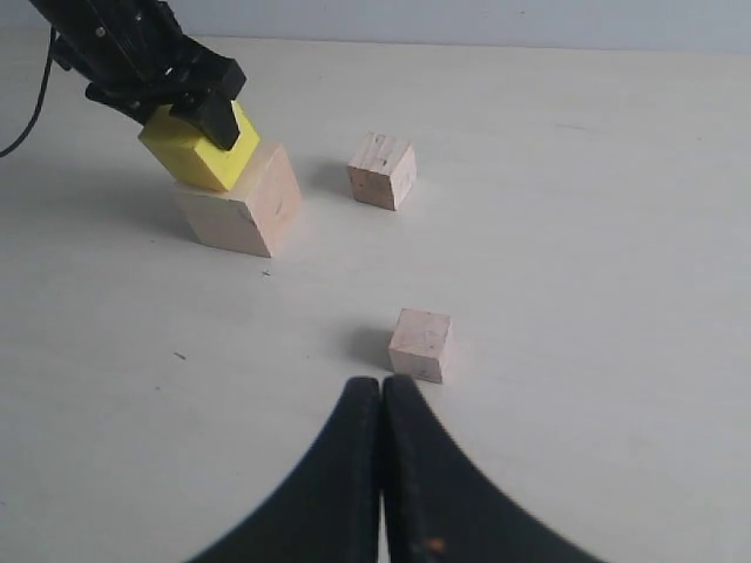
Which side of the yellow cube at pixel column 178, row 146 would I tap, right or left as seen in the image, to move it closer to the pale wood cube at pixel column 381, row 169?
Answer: left
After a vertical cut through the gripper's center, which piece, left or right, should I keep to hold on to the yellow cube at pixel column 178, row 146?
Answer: left
